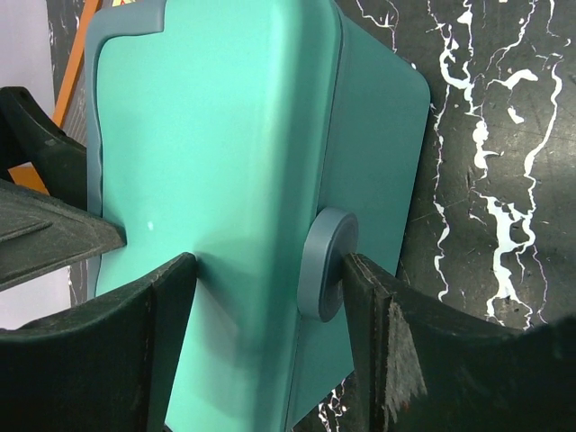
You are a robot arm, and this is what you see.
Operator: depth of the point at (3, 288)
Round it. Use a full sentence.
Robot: The distance between the camera and the point at (3, 288) comes out to 17 centimetres.
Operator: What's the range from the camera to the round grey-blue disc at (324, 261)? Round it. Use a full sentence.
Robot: By my estimate, the round grey-blue disc at (324, 261) is 13 centimetres from the camera.
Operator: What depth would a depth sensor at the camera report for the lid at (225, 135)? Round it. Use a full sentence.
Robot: The photo places the lid at (225, 135) at a depth of 13 centimetres.
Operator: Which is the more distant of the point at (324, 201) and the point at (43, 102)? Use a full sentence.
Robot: Comparing the point at (43, 102) and the point at (324, 201), the more distant object is the point at (43, 102).
